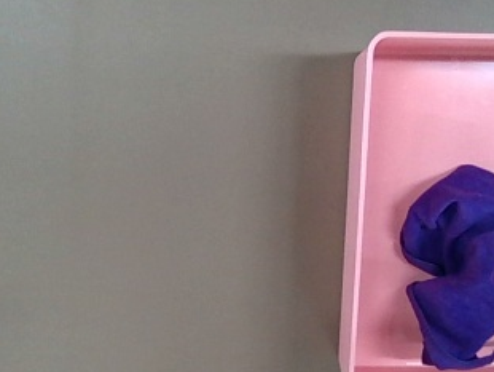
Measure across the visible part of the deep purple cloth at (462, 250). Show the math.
Actual span ≈ 18.0 cm
Edge pixels: (462, 166), (462, 368)
Span in the image = 368 - 166 = 202 px
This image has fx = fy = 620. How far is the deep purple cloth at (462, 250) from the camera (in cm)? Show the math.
Distance from the camera = focal length * actual span / span in the image = 620 * 18.0 / 202 = 55.2 cm
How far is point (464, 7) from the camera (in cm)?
53.0
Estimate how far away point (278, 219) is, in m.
0.580
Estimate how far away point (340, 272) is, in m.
0.593
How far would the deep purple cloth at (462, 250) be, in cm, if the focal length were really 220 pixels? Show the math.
Distance from the camera = focal length * actual span / span in the image = 220 * 18.0 / 202 = 19.6 cm
